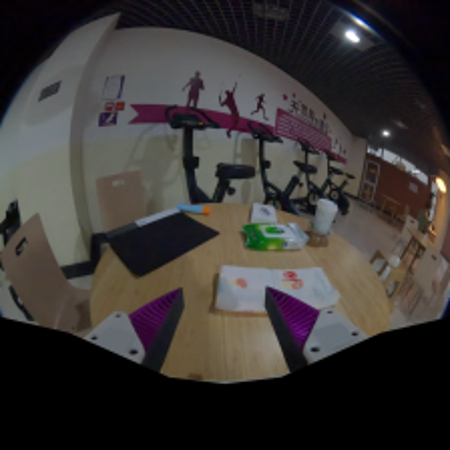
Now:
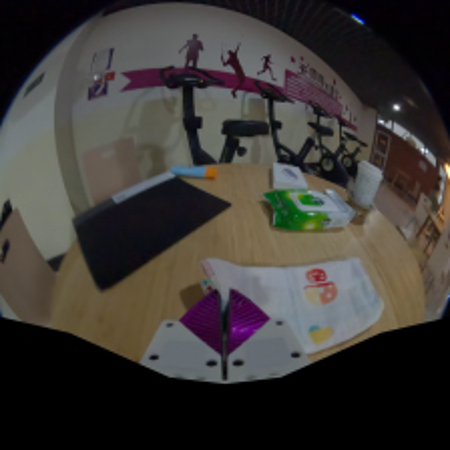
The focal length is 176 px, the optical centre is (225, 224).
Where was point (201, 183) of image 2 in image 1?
[199, 218]
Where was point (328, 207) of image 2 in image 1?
[286, 235]
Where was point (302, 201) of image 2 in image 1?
[267, 231]
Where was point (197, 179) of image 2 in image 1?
[196, 215]
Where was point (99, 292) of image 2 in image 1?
[134, 279]
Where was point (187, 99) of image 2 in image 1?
[187, 140]
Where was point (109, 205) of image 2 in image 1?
[134, 227]
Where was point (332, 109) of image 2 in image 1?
[321, 144]
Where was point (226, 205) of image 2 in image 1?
[216, 233]
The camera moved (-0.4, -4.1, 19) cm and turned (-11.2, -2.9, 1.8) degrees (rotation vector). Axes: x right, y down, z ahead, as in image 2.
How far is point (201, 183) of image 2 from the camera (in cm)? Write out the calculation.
Same point in image 1: (199, 218)
Lens distortion: small
Corrected for the turn = (199, 218) rotated by (11.2, 2.9, -1.8) degrees = (207, 184)
Parallax in x = 207 − 201 = 6 px, too small to triangulate
Depth ≈ 49.3 cm
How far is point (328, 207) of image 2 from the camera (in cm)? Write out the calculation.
Same point in image 1: (286, 235)
Lens distortion: too large to triangulate
Depth ≈ 34.6 cm
